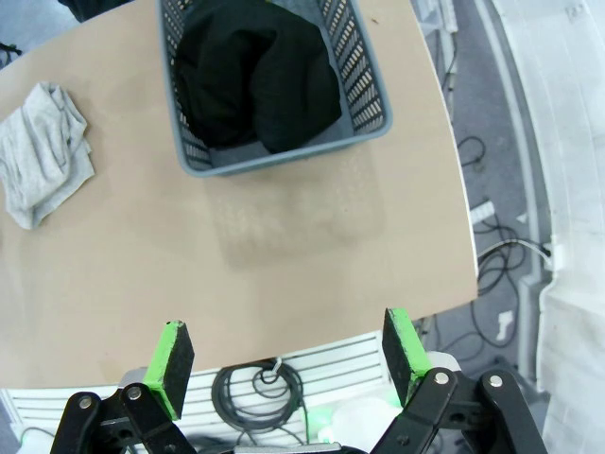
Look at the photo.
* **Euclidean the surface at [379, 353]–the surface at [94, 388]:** 53 cm
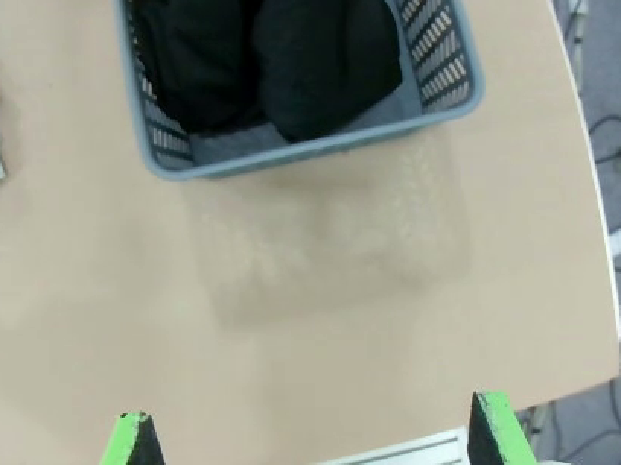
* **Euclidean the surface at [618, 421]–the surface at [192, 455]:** 139 cm
